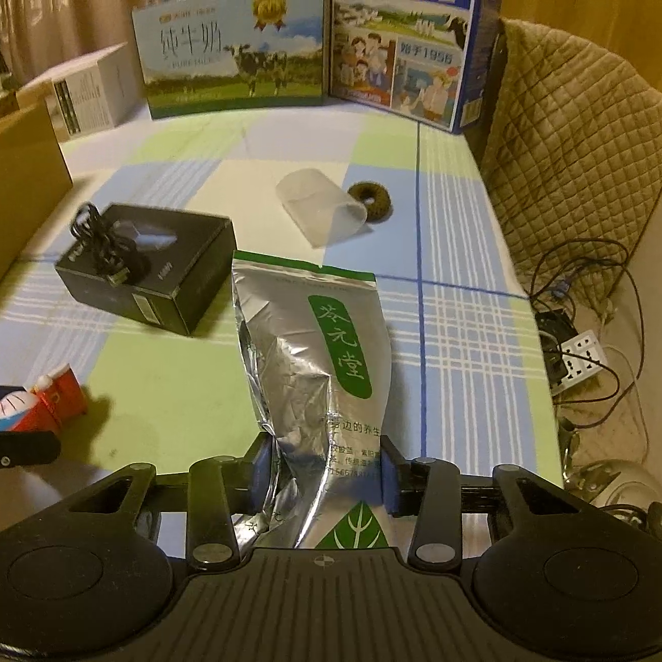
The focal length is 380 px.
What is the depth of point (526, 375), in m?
0.237
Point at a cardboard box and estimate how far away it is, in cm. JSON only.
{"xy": [90, 92], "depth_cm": 41.5}
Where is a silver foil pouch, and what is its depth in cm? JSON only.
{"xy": [314, 341], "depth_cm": 13.6}
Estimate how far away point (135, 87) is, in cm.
51.2
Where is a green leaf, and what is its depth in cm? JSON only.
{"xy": [356, 529], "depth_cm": 11.2}
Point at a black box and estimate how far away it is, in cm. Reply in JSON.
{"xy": [190, 249], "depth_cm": 23.8}
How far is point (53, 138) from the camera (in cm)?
31.7
